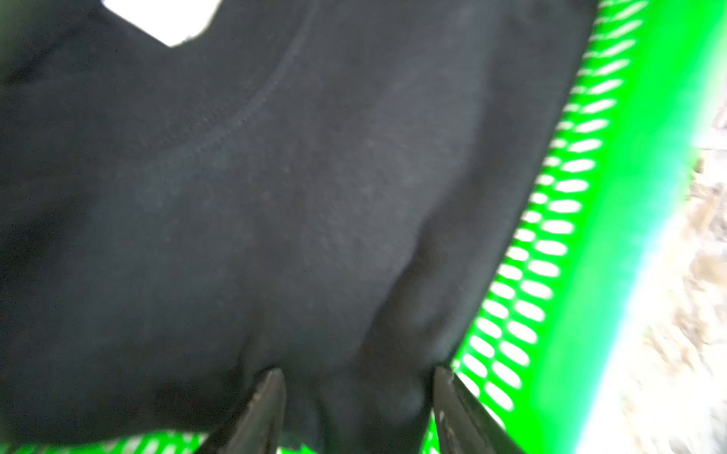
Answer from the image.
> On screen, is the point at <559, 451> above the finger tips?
no
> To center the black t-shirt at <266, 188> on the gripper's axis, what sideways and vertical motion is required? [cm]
left 3.5cm, then up 5.9cm
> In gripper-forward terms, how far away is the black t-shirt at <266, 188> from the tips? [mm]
30mm
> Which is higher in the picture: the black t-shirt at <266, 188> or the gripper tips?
the black t-shirt at <266, 188>
